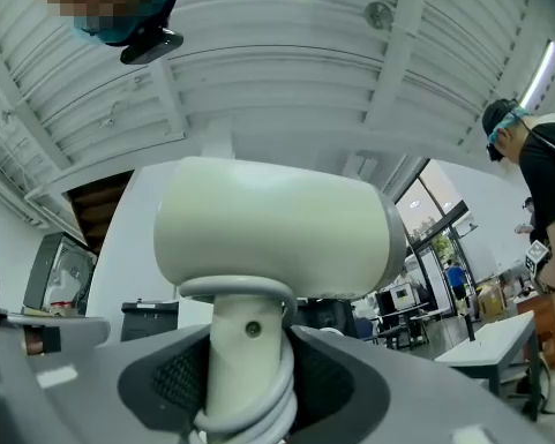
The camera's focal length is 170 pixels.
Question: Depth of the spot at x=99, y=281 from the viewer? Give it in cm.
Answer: 82.2

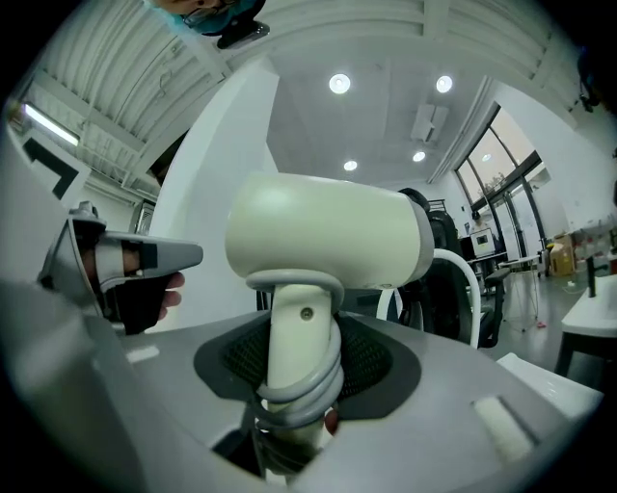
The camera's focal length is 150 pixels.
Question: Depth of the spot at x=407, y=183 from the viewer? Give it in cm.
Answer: 523.5

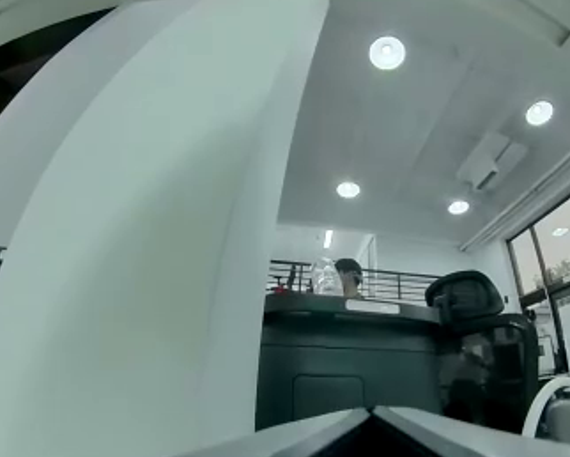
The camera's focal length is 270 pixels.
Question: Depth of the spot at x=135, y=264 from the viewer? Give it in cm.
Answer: 18.2

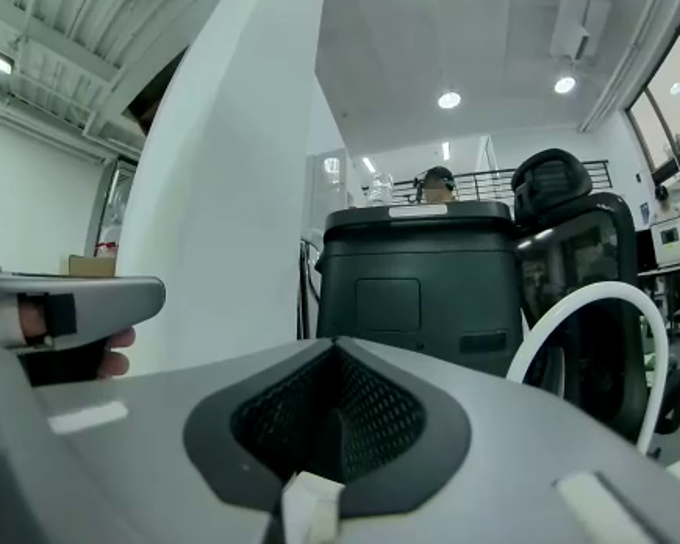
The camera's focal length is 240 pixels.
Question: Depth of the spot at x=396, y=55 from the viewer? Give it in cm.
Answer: 324.3

